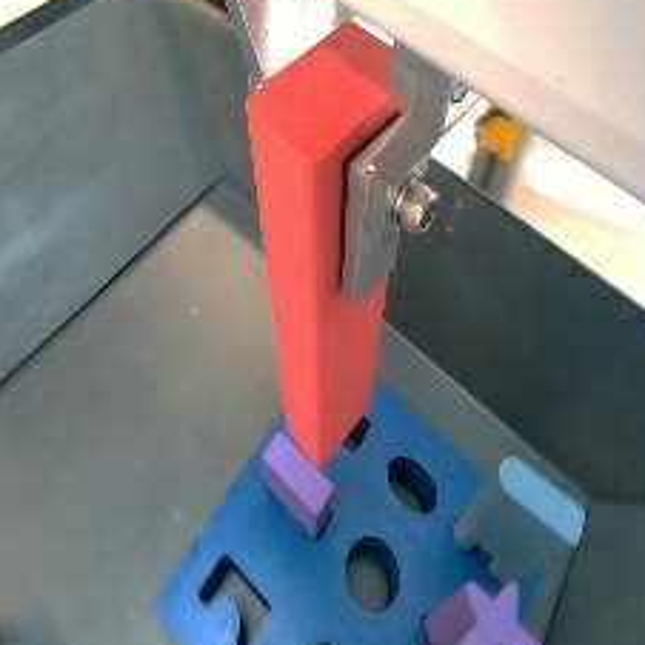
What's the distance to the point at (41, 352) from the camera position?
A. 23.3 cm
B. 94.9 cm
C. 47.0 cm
C. 47.0 cm
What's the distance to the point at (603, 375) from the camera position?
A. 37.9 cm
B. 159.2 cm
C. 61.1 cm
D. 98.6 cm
A. 37.9 cm
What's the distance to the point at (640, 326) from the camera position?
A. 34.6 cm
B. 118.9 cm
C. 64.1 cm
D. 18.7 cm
A. 34.6 cm
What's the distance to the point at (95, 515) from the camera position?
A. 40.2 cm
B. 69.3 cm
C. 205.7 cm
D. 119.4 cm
A. 40.2 cm
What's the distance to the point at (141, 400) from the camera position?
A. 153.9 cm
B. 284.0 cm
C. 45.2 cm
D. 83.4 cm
C. 45.2 cm
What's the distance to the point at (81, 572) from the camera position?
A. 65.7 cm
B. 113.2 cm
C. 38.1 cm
C. 38.1 cm
